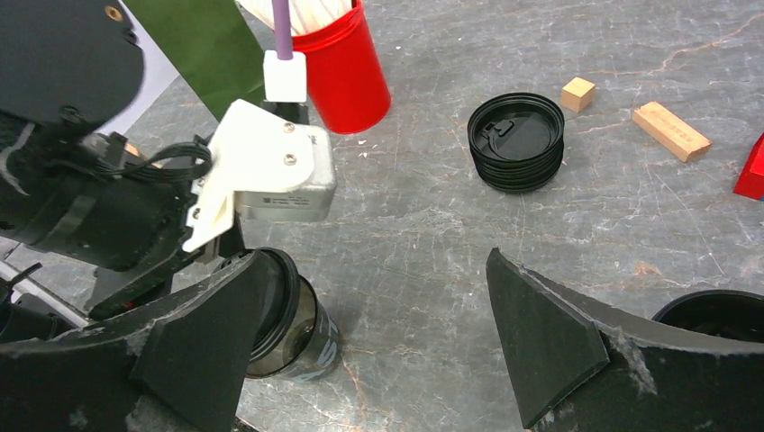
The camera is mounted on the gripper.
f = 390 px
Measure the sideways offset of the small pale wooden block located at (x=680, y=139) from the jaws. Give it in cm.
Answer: Right by 30.0 cm
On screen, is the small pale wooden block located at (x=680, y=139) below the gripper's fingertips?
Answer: No
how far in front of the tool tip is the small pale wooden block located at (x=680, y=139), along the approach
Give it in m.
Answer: ~0.221 m
